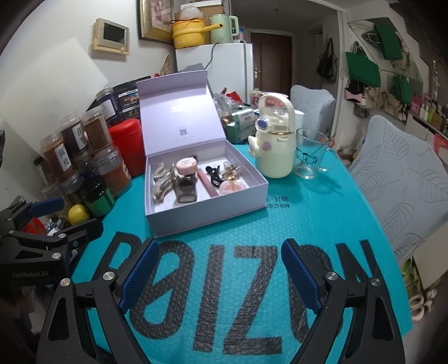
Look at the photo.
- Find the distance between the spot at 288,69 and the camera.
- 290.7 cm.
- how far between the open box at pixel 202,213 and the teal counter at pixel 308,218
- 20.4 cm.
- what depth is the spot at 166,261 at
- 25.3 cm.
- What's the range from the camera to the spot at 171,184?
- 38.2 cm.
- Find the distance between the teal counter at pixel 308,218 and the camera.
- 30.3 cm.
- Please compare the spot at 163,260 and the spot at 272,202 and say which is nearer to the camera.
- The spot at 163,260.
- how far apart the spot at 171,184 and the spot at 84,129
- 26.5 cm.
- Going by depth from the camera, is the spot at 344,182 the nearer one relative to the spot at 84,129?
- No.
